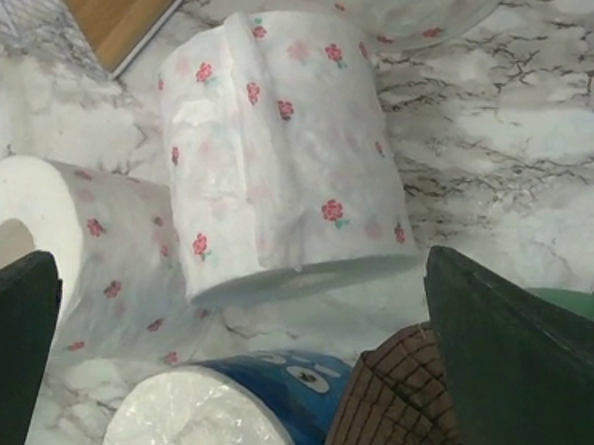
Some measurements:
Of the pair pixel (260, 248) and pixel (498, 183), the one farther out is pixel (498, 183).
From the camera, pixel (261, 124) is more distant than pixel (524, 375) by 16.2 cm.
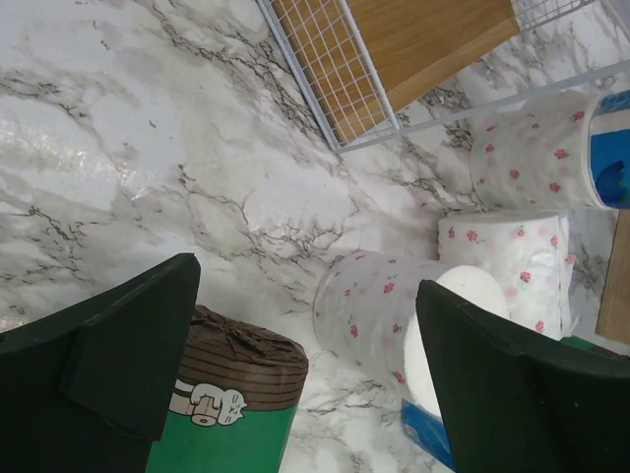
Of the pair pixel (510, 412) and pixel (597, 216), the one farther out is pixel (597, 216).
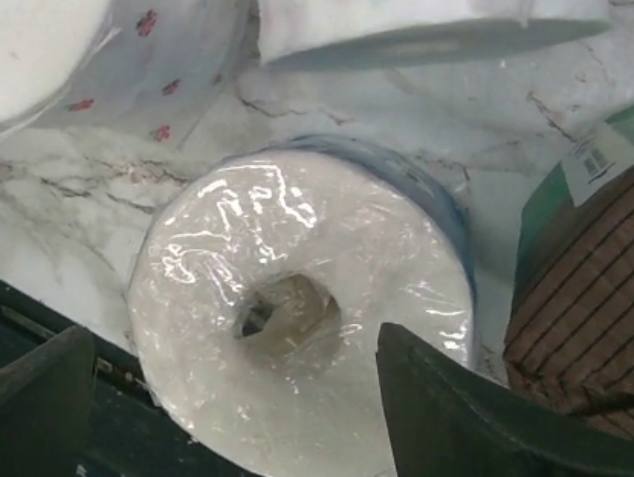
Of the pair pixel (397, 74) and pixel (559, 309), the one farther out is pixel (397, 74).
